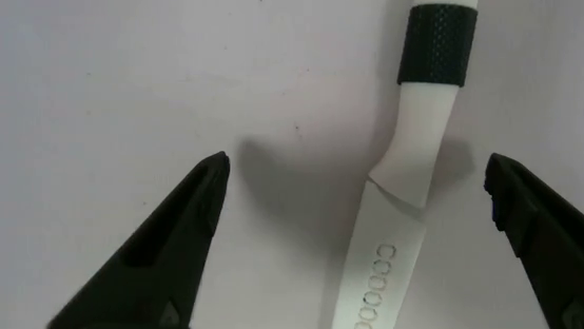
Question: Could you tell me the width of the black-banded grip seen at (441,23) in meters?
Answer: 0.022

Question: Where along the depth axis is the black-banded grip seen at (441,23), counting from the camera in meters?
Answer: 0.110

